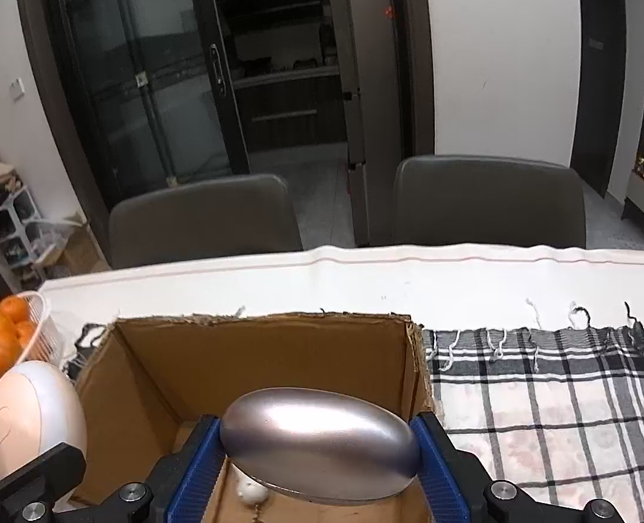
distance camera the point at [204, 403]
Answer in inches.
11.8 inches

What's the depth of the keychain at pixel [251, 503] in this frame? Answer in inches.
9.4 inches

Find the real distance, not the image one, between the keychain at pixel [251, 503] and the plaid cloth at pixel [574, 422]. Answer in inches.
12.7 inches

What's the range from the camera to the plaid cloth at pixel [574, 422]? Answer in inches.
10.8 inches

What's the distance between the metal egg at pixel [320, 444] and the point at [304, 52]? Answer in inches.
140.9 inches

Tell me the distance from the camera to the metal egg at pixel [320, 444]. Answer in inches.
3.4 inches

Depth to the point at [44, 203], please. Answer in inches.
56.7 inches

